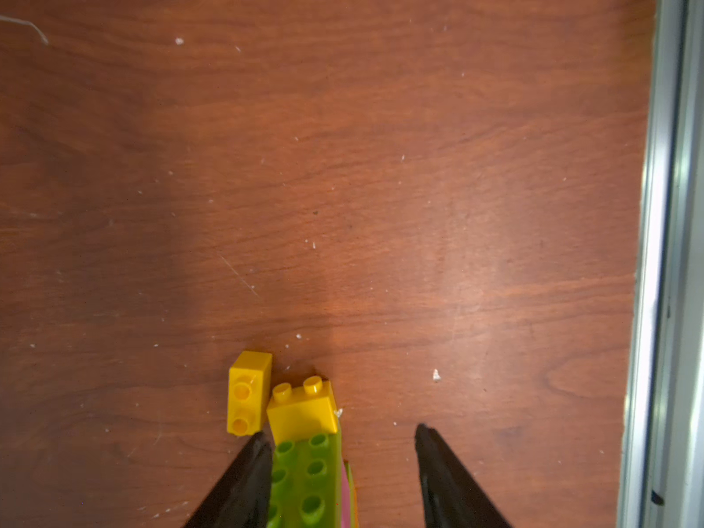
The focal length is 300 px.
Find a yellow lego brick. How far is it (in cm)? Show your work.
Location: (249, 376)
Opposite edges: (228, 392), (268, 395)
Span in the image = √((268 − 228)² + (395 − 392)²) = 40 px
True span ≈ 1.9 cm
Distance from the camera = focal length × true span ÷ span in the image = 300 × 1.9 ÷ 40 = 14.2 cm
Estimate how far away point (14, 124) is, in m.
0.140
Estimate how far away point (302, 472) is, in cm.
11.5
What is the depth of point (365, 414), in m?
0.165
